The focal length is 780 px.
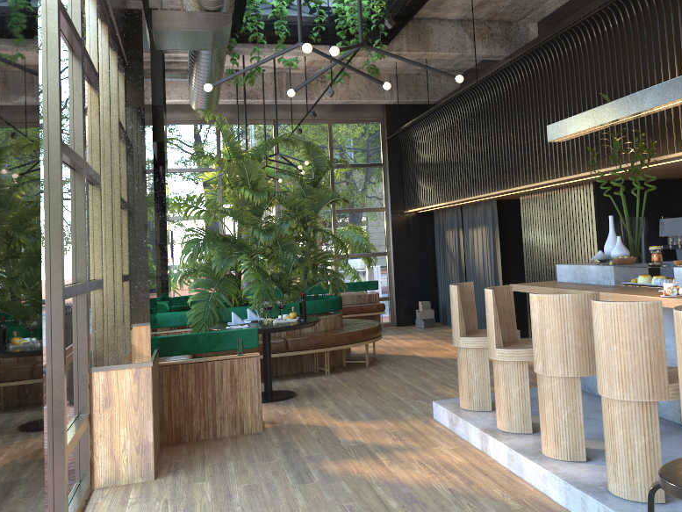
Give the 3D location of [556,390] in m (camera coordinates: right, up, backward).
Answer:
(1.27, -0.80, -4.57)

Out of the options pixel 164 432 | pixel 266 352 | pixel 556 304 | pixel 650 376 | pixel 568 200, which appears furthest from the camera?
pixel 568 200

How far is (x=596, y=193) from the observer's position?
8250 mm

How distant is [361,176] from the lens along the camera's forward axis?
14275 mm

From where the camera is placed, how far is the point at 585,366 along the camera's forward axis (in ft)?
14.6

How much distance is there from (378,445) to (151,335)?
5.94ft

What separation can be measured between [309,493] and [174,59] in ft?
28.4

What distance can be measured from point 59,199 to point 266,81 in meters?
8.96

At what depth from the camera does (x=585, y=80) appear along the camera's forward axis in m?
7.22

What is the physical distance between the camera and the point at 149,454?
5612mm

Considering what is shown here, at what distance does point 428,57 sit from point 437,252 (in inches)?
178

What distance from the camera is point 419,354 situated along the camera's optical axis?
1046 centimetres

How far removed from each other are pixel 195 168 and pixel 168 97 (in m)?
1.39

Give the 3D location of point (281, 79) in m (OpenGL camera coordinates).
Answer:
(-1.01, 2.96, -13.13)

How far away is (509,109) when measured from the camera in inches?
362

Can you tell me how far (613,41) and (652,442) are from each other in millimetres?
4165

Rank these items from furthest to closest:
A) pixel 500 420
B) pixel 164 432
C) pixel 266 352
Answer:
pixel 266 352 > pixel 164 432 > pixel 500 420

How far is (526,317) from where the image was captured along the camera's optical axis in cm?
1132

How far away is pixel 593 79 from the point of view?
7.12 m

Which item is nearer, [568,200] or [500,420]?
[500,420]

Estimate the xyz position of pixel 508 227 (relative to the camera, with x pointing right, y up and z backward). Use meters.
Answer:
(2.45, 0.41, -11.27)

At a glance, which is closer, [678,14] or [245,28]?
[678,14]

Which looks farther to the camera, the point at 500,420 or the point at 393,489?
the point at 500,420
